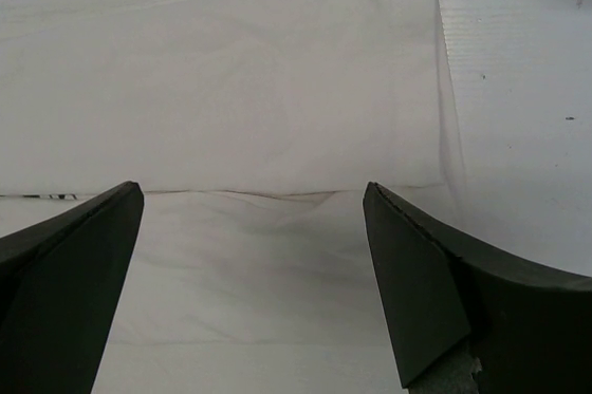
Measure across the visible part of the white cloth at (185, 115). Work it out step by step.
Physical span ≈ 12.6 cm
Edge pixels: (182, 2), (188, 189)
Span in the image = √((188 − 182)² + (189 − 2)²) = 187 px
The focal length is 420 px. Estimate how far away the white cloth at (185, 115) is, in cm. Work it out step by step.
Distance = focal length × physical span / span in the image = 420 × 12.6 / 187 = 28.3 cm
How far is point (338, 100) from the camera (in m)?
0.257
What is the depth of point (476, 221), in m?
0.244
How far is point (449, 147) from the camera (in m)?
0.244
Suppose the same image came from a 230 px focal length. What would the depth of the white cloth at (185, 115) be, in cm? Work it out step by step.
Distance = focal length × physical span / span in the image = 230 × 12.6 / 187 = 15.5 cm
